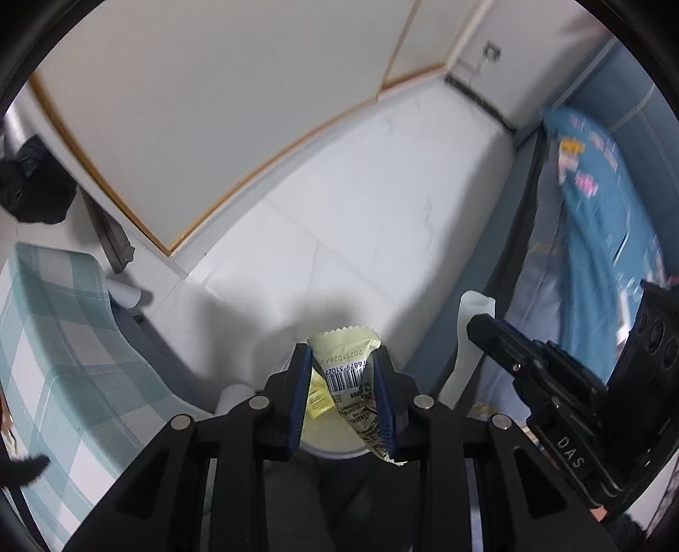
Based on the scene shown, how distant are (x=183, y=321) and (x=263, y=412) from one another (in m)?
0.59

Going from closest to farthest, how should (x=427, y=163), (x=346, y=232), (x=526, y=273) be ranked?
(x=526, y=273) → (x=346, y=232) → (x=427, y=163)

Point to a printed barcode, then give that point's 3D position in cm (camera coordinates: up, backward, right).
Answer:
(346, 373), at (-3.7, -11.1, 0.4)

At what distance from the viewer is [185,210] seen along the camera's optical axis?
424mm

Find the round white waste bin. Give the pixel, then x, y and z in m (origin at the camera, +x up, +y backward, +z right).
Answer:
(335, 440), at (-0.236, -0.363, -0.005)

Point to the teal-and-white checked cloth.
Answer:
[55,339]

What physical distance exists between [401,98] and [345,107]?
443mm

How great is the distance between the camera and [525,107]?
2.753 ft

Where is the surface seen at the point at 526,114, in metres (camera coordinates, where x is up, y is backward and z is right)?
(0.929, -0.870, 0.987)

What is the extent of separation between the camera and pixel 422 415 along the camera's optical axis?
0.236 ft

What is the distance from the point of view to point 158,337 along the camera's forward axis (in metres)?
0.53

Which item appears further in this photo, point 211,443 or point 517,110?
point 517,110

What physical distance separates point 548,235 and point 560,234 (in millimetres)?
30

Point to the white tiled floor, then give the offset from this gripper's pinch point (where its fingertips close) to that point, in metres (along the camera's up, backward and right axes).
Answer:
[361,221], offset (0.226, -0.575, 0.064)

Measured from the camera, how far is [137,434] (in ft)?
0.55

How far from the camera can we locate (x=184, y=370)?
0.52 m

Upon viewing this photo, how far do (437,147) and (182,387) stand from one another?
109.2cm

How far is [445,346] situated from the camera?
1.535ft

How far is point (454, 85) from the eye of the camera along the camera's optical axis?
40.73 inches

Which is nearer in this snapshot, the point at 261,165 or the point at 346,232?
the point at 261,165

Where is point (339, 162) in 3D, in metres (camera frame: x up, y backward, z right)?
(0.393, -0.740, 0.003)
